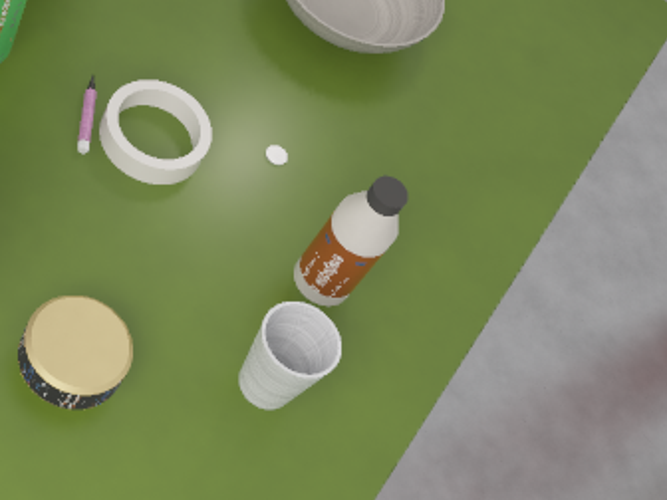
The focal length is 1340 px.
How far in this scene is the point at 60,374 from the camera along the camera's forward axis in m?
0.983

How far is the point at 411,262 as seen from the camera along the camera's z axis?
1.220m

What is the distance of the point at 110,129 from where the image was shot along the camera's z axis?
113.3cm

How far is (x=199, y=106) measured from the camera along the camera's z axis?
1.186 m

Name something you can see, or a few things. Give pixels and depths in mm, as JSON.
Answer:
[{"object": "can", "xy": [74, 352], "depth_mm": 997}, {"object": "bottle", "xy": [350, 243], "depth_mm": 1083}]

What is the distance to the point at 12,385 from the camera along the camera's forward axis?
3.283 feet

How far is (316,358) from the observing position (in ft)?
3.500
